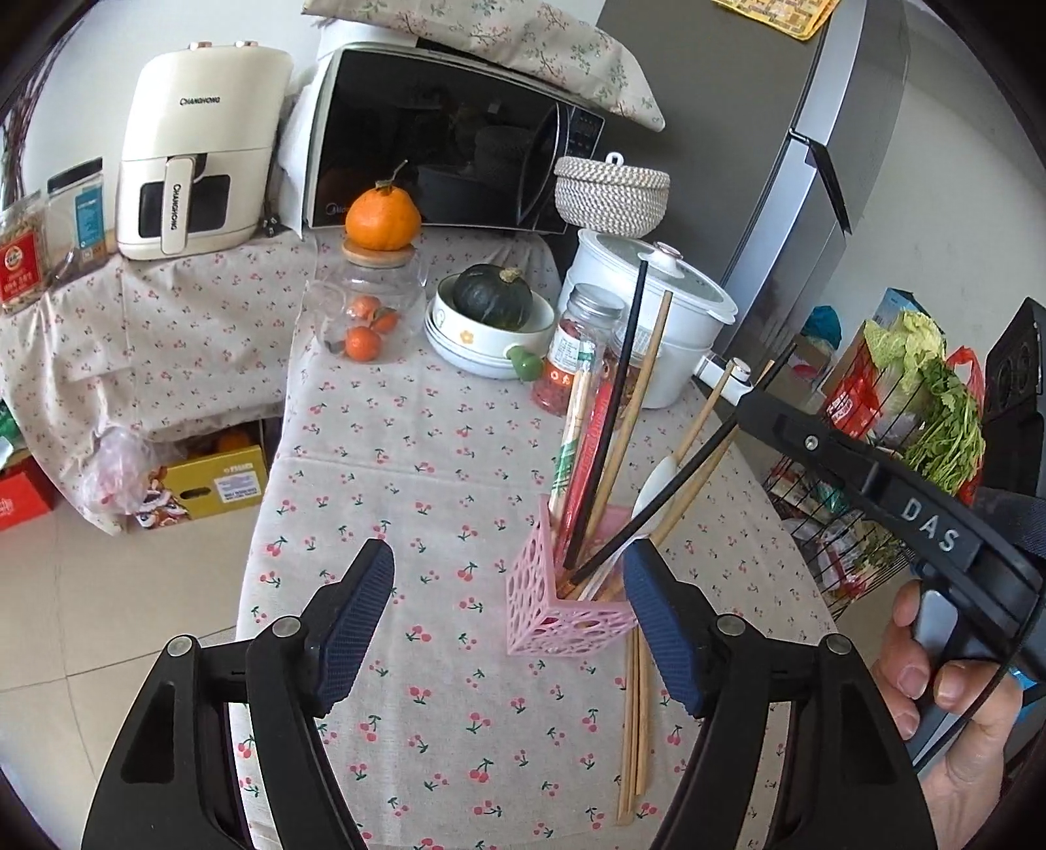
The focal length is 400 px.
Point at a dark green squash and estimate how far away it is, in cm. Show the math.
Location: (488, 293)
Endpoints: (451, 289), (532, 303)
Apparent span = √((532 - 451)² + (303 - 289)²) = 82 px
Physical span ≈ 9.8 cm
Distance from the camera = focal length × physical span / apparent span = 400 × 9.8 / 82 = 47.8 cm
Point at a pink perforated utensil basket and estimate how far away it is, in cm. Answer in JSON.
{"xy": [546, 624], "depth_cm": 22.0}
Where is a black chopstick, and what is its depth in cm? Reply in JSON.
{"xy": [586, 506], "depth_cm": 23.9}
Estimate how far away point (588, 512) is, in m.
0.24
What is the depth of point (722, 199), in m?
0.57
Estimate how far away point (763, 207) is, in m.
0.51
